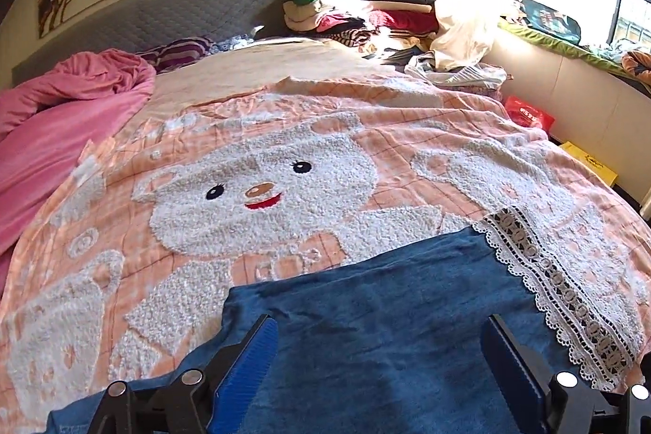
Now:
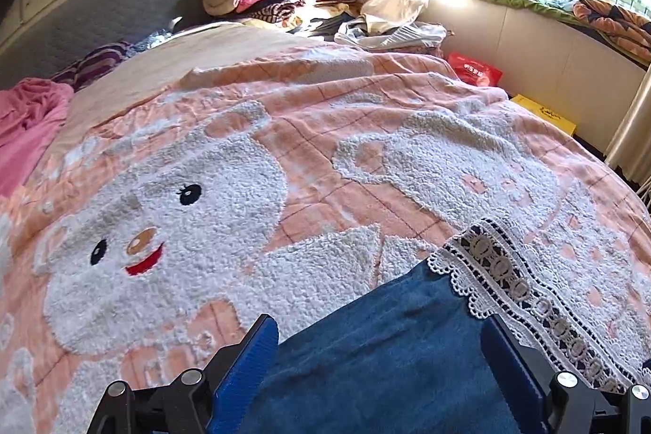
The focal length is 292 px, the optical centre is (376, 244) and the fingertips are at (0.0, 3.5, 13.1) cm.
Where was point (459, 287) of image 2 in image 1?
[490, 241]
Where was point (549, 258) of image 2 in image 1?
[557, 244]
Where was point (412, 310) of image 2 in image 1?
[461, 246]
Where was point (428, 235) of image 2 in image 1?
[473, 216]
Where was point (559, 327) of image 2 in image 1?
[556, 278]
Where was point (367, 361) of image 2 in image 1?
[430, 268]
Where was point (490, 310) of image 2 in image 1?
[510, 260]
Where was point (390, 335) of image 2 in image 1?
[445, 257]
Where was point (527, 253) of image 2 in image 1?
[538, 231]
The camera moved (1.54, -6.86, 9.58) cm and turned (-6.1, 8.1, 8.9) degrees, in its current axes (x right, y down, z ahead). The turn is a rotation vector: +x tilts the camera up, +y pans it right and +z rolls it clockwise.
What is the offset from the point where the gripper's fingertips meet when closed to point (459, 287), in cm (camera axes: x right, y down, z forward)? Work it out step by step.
In image 1: (490, 241)
Lens distortion: small
With the camera's turn undone = (490, 241) rotated by (6.1, -8.1, -8.9) degrees = (441, 197)
Shift in y = 197 - 287 = -90 px
Pixels from centre = 197 - 244 = -47 px
Depth = (focal length * move down - pixels from centre * move ahead) / shift = (292 * (-6.86) - (-47) * 9.58) / (-90) = (-2003.12 - (-450.26)) / (-90) = -1552.86 / (-90) = 17.3 cm
Right of the camera = (x - centre x) * depth / focal length = (459 - 376) * 17.3 / 292 = 4.9 cm
Down from the camera = (y - centre y) * depth / focal length = (287 - 244) * 17.3 / 292 = 2.5 cm
Offset = (right, down, depth) - fingertips = (4.9, 2.5, 17.3) - (0.0, 3.5, 13.1) = (4.9, -1.0, 4.2) cm
If I closed now, would that point be between the fingertips? no
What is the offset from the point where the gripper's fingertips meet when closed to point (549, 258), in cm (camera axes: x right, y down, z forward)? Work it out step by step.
In image 1: (557, 244)
Lens distortion: too large to triangulate
Estimated depth: about 21.1 cm
Right of the camera: about 14.3 cm
Down from the camera: about 1.2 cm
Offset = (right, down, depth) - fingertips = (14.3, 1.2, 21.1) - (0.0, 3.5, 13.1) = (14.3, -2.3, 8.0) cm
If I closed now, would that point be between the fingertips? no
